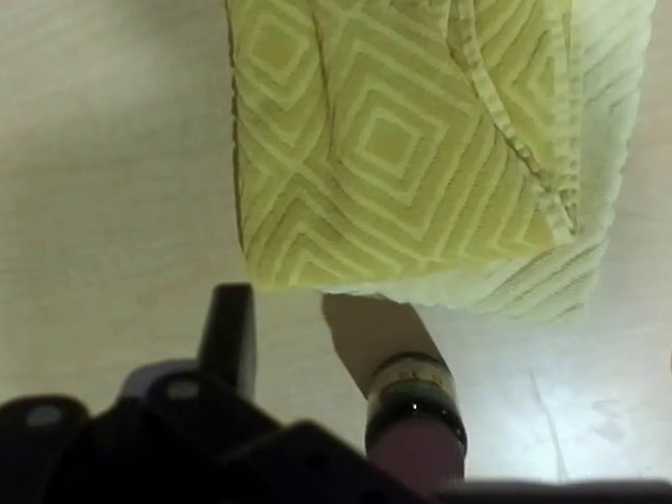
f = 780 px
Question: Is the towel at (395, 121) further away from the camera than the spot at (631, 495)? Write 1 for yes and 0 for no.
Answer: 1

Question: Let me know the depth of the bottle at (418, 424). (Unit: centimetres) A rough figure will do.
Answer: 34 centimetres.

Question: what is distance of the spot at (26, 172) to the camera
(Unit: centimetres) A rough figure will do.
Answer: 42 centimetres.

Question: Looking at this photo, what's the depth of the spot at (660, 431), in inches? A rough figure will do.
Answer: 17 inches.

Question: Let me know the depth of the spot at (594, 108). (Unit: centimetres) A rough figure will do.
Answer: 37 centimetres.

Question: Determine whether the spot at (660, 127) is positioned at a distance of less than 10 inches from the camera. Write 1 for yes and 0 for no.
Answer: 0

